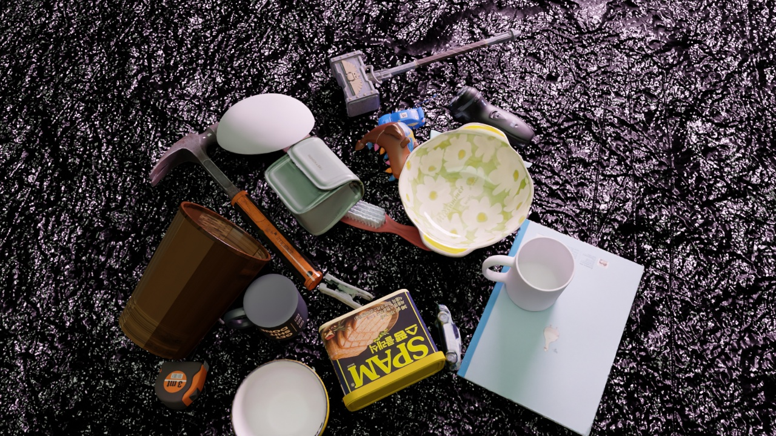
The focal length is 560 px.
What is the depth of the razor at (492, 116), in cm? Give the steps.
Edge pixels: (454, 97), (526, 144)
Actual size parallel to the image plane ≈ 13.5 cm
Size in the image = √((526 - 454)² + (144 - 97)²) = 86 px
Distance from the camera = focal length · actual size / size in the image = 560 · 13.5 / 86 = 87.9 cm
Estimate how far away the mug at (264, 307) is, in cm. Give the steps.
Edge pixels: (222, 317), (307, 317)
Actual size parallel to the image plane ≈ 11.4 cm
Size in the image = 307 - 222 = 85 px
Distance from the camera = focal length · actual size / size in the image = 560 · 11.4 / 85 = 75.1 cm
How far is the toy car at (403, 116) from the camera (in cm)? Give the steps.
Edge pixels: (378, 125), (424, 113)
Actual size parallel to the image plane ≈ 7.4 cm
Size in the image = √((424 - 378)² + (125 - 113)²) = 48 px
Distance from the camera = focal length · actual size / size in the image = 560 · 7.4 / 48 = 86.3 cm
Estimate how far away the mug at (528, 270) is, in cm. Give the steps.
Edge pixels: (491, 255), (549, 307)
Actual size parallel to the image plane ≈ 10.2 cm
Size in the image = √((549 - 491)² + (307 - 255)²) = 78 px
Distance from the camera = focal length · actual size / size in the image = 560 · 10.2 / 78 = 73.2 cm
